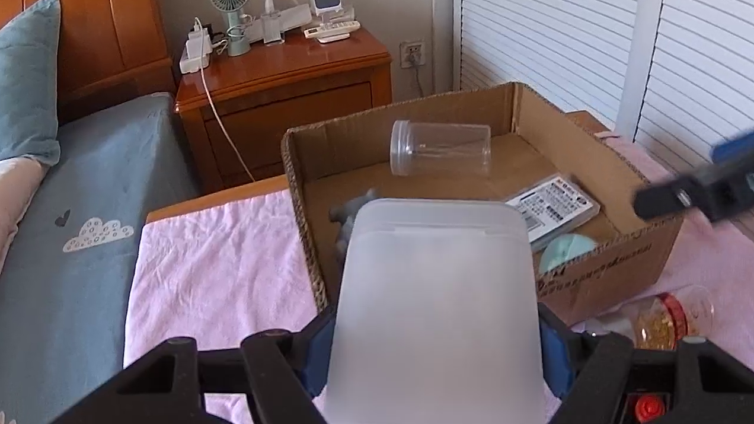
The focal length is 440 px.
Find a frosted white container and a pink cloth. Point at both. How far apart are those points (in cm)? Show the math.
Frosted white container: at (435, 318), depth ≈ 12.0 cm
Pink cloth: at (218, 258), depth ≈ 36.2 cm
Difference across the image ≈ 19.7 cm
Depth difference = 36.2 − 12.0 = 24.2 cm
Straight-line distance = √(difference across the image² + depth difference²) = √(19.7² + 24.2²) = 31.2 cm
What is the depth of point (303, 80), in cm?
86.8
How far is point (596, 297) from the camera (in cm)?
28.5
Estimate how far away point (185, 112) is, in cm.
78.7
